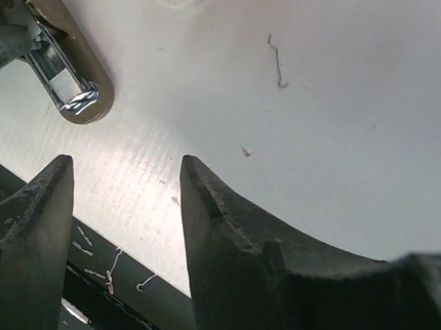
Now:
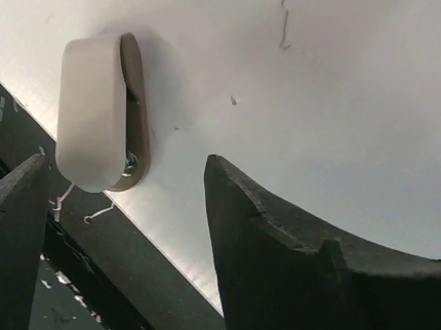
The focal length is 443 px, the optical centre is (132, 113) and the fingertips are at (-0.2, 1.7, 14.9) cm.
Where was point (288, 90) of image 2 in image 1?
[299, 129]
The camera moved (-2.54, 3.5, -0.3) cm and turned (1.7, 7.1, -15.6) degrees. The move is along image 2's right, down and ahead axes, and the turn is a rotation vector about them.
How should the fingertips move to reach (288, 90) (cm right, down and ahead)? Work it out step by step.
In image 1: (299, 129)
Lens distortion: small
Without the rotation = (299, 129) rotated by (-1.7, -7.1, 15.6) degrees = (228, 177)
Disparity in y = 177 - 90 = 87 px
Pixels from centre = 177 - 113 = 64 px
Depth = (focal length * move down - pixels from centre * move ahead) / disparity = (443 * 3.5 - 64 * (-0.3)) / 87 = (1550.5 - (-19.2)) / 87 = 1569.7 / 87 = 18.0 cm
Right of the camera = (x - centre x) * depth / focal length = (288 - 132) * 18.0 / 443 = 6.3 cm
Down from the camera = (y - centre y) * depth / focal length = (90 - 113) * 18.0 / 443 = -0.9 cm
From the fingertips = (right, down, depth) - fingertips = (6.3, -0.9, 18.0) - (-0.2, 1.7, 14.9) = (6.5, -2.6, 3.1) cm
Is that point where the fingertips would close? no
